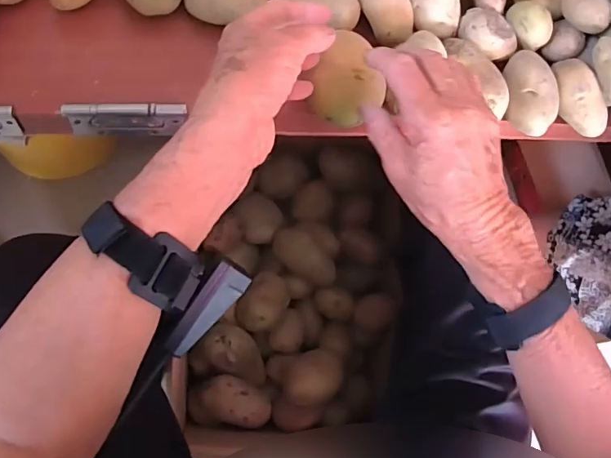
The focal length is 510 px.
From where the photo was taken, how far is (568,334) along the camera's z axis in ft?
0.914

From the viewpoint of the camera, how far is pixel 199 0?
1.251 ft

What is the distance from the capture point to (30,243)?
30.2 centimetres

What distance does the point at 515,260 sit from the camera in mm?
283

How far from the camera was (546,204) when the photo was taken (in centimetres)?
74.6

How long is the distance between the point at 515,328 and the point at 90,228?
0.247 meters

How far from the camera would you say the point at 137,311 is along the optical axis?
0.245 metres

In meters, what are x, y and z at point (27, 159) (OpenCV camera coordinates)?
(-0.367, -0.080, 0.585)

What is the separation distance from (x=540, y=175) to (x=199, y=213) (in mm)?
654

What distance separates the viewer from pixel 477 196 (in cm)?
28.1

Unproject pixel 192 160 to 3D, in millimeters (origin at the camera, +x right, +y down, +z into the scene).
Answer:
(-56, -33, 244)

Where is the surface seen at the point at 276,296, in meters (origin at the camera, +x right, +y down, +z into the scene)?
(-0.035, 0.081, 0.595)

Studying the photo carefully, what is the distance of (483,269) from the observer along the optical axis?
286 mm

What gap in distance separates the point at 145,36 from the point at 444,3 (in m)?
0.267

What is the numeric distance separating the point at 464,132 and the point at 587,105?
238 mm

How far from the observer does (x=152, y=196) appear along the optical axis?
241mm
